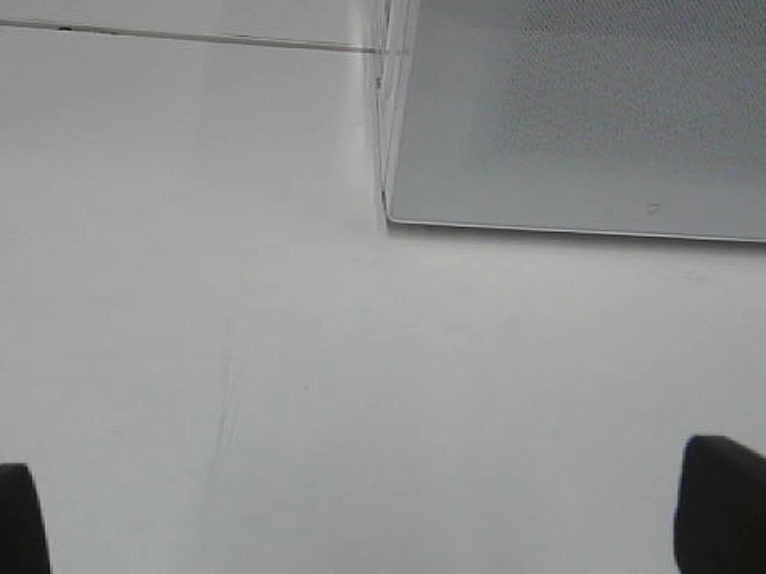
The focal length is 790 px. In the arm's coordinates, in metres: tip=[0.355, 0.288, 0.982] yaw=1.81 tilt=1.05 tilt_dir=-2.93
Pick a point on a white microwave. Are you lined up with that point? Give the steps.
White microwave: at (626, 106)
Going straight down, the gripper lands: below the picture
Gap right in the picture: about 0.163 m
Gap up in the picture: about 0.333 m
Picture right, in the arm's axes = (cos(yaw), sin(yaw)) = (cos(1.81), sin(1.81)) = (-0.237, 0.972)
Picture up, in the arm's axes = (-sin(yaw), cos(yaw)) = (-0.972, -0.237)
Move = gap right * picture right + gap up * picture up = 0.163 * (-0.237, 0.972) + 0.333 * (-0.972, -0.237) = (-0.362, 0.080) m
New position = tip + move = (0.355, 0.288) + (-0.362, 0.080) = (-0.007, 0.368) m
Length of the move = sqrt((-0.362)^2 + 0.080^2) = 0.371 m
Lined up (within 0.02 m)? 0.371 >= 0.02, so no
